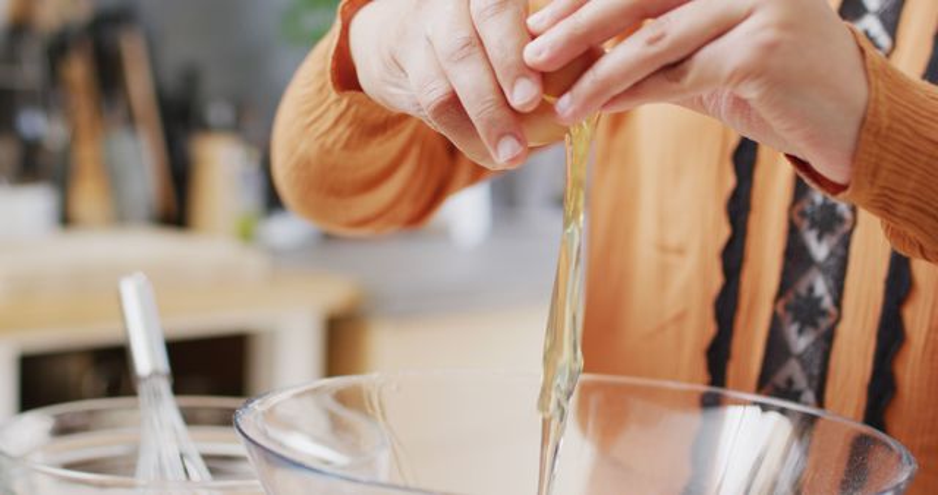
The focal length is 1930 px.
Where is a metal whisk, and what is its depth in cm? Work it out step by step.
Pixel: (156, 393)
Edge pixels: (131, 276), (175, 481)
Apparent size = √((175 − 131)² + (481 − 276)²) = 210 px
Real size ≈ 18.3 cm
Distance = focal length × real size / apparent size = 1930 × 18.3 / 210 = 168.2 cm
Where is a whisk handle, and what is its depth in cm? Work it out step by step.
Pixel: (142, 327)
Edge pixels: (132, 274), (153, 374)
Apparent size = √((153 − 132)² + (374 − 274)²) = 102 px
Real size ≈ 8.8 cm
Distance = focal length × real size / apparent size = 1930 × 8.8 / 102 = 166.5 cm
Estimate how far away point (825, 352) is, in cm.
195.9
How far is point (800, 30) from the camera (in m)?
1.434
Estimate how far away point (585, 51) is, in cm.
152.0
